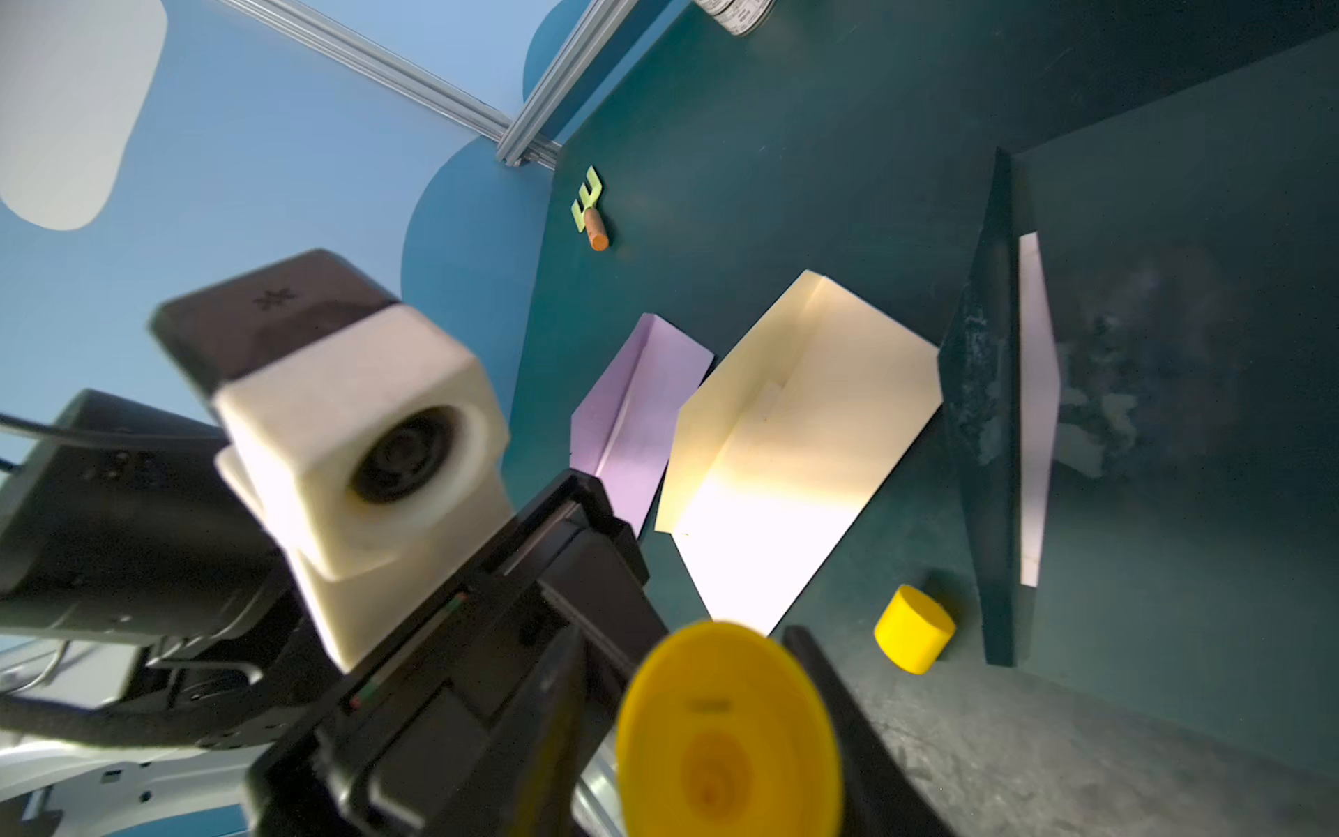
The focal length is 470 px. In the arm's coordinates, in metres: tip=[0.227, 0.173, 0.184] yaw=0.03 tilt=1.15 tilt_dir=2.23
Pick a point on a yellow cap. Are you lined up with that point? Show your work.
Yellow cap: at (913, 632)
Spot straight below the gripper: (1024, 626)
Gap right in the image ≈ -0.037 m
Gap up in the image ≈ -0.004 m
Image right, in the arm's axes = (cos(yaw), sin(yaw)) = (cos(0.03), sin(0.03)) = (1.000, 0.030)
Image up, in the arm's axes = (-sin(yaw), cos(yaw)) = (-0.030, 1.000)
Move = gap right × image right + gap up × image up = -0.037 × (1.000, 0.030) + (-0.004) × (-0.030, 1.000) = (-0.037, -0.005) m
Goal = tip + move = (0.227, 0.173) + (-0.037, -0.005) = (0.190, 0.168) m
Length of the move = √((-0.037)² + (-0.005)²) = 0.037 m
Lined up (within 0.02 m)? 0.037 ≥ 0.02, so no
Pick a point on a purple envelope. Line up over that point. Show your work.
Purple envelope: at (625, 416)
Spot straight below the gripper: (1024, 626)
Gap right in the image ≈ -0.311 m
Gap up in the image ≈ 0.164 m
Image right, in the arm's axes = (cos(yaw), sin(yaw)) = (cos(0.03), sin(0.03)) = (1.000, 0.030)
Image up, in the arm's axes = (-sin(yaw), cos(yaw)) = (-0.030, 1.000)
Move = gap right × image right + gap up × image up = -0.311 × (1.000, 0.030) + 0.164 × (-0.030, 1.000) = (-0.316, 0.155) m
Goal = tip + move = (0.227, 0.173) + (-0.316, 0.155) = (-0.089, 0.328) m
Length of the move = √((-0.316)² + 0.155²) = 0.352 m
Lined up before the move (within 0.02 m)? 0.352 ≥ 0.02, so no
